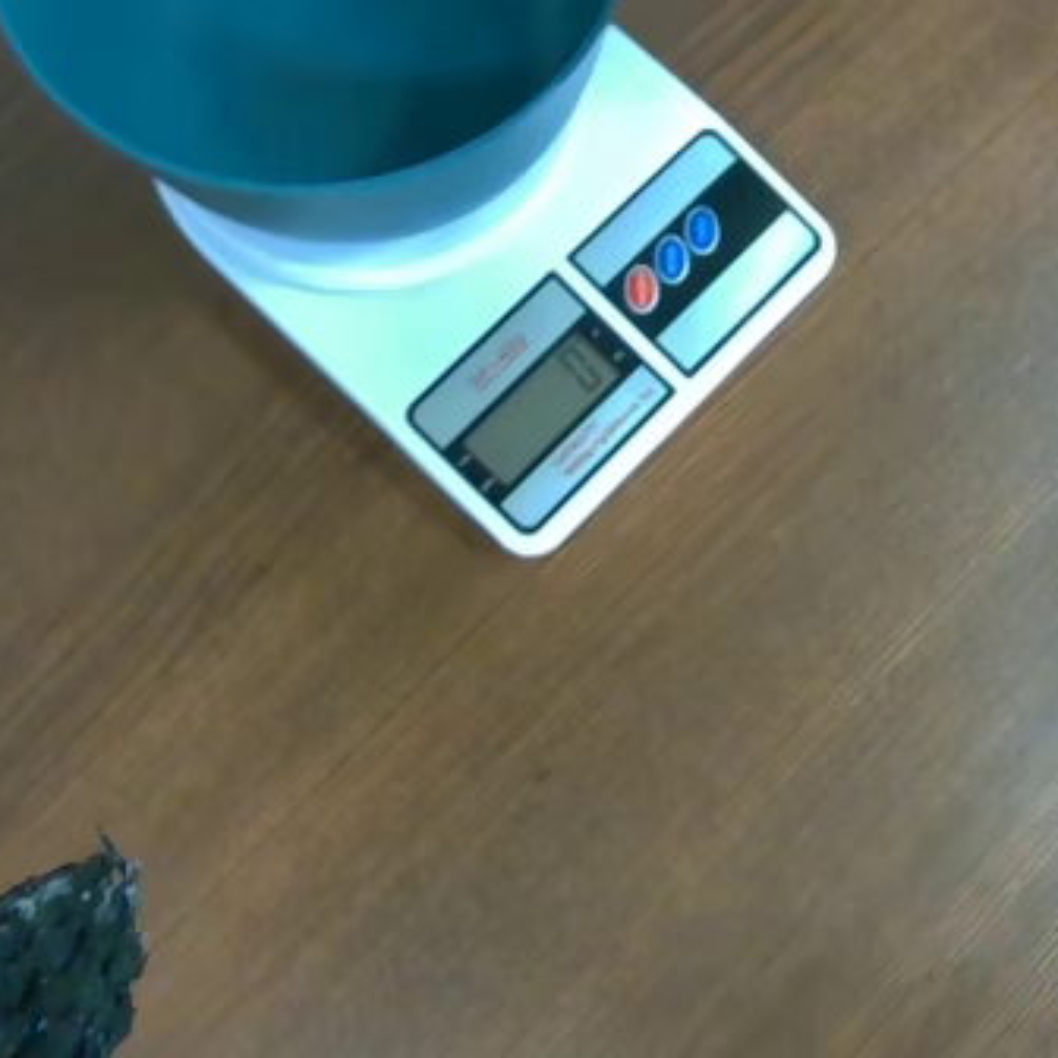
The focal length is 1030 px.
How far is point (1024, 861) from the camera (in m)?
0.324
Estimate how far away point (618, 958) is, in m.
0.315
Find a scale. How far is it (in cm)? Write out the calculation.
Position in the image: (533, 332)
Opposite edges: (340, 386), (659, 68)
Apparent span = sqrt((659 - 340)^2 + (386 - 68)^2) = 450 px
Real span: about 15.2 cm
Distance = focal length * real span / apparent span = 1030 * 15.2 / 450 = 34.8 cm
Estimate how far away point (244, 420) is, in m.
0.340
